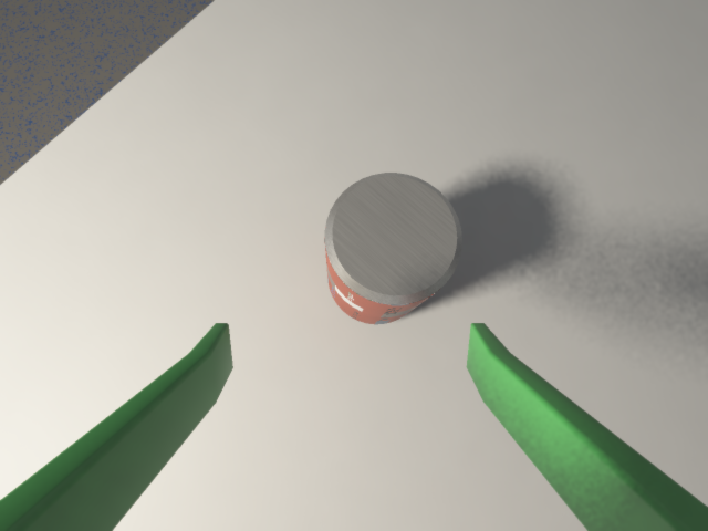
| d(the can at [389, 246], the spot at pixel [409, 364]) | 12.8 cm |
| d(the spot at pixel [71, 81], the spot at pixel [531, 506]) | 147.8 cm |
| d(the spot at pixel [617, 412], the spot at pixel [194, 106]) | 41.4 cm |
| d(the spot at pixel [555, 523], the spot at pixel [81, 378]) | 35.0 cm |
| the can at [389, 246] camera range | 21.7 cm |
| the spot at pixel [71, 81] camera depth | 119.8 cm |
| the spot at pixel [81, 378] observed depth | 29.9 cm |
